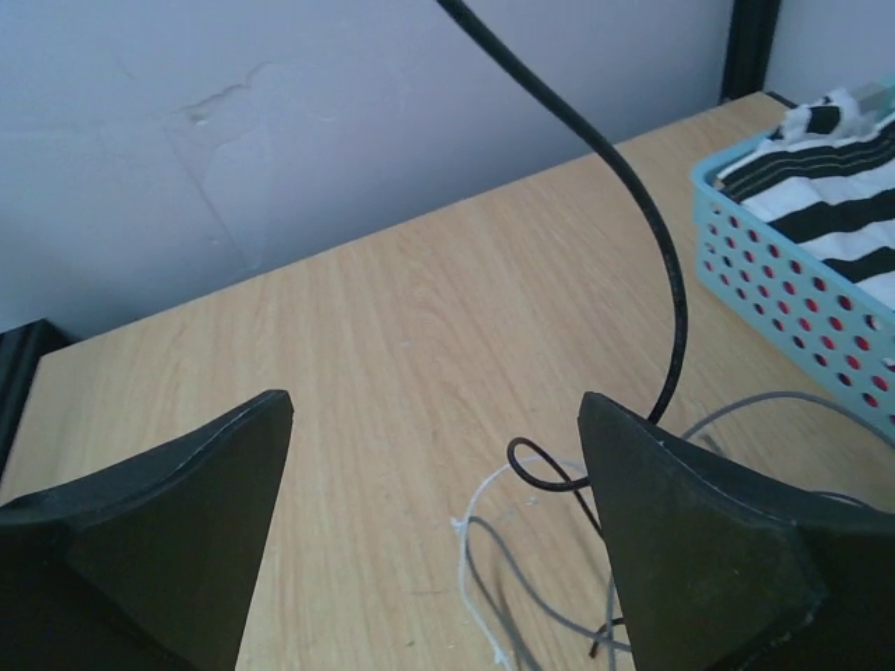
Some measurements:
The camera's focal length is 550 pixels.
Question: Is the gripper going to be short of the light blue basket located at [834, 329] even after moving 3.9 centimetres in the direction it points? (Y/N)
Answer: Y.

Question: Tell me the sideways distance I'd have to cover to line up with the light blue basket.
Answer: 19.7 centimetres right.

